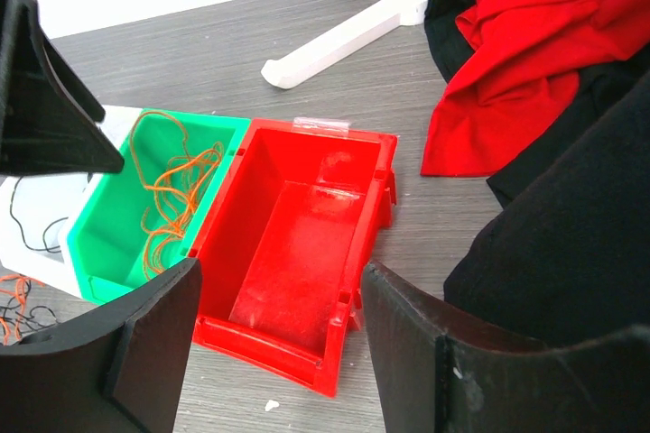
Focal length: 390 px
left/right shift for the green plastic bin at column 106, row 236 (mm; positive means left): +158
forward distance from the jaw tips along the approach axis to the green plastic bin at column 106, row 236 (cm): 13.2
